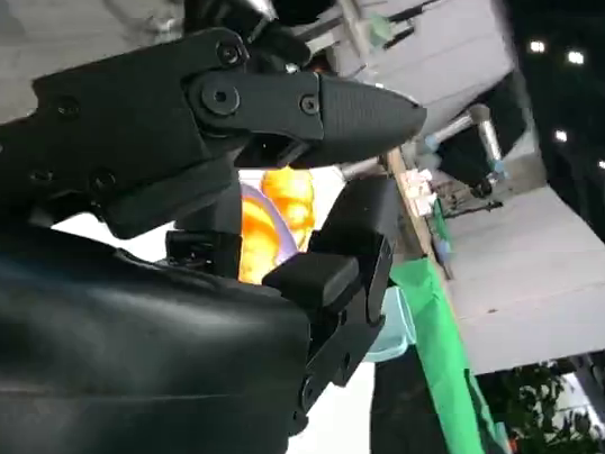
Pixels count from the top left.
point <548, 57> range from camera - 11.9 feet
distance camera to point <506, 400> - 12.6 feet
point <548, 48> depth from viewpoint - 11.8 feet
point <246, 261> camera distance - 1.0 feet
measured distance point <548, 48> to point <454, 203> - 5.8 feet
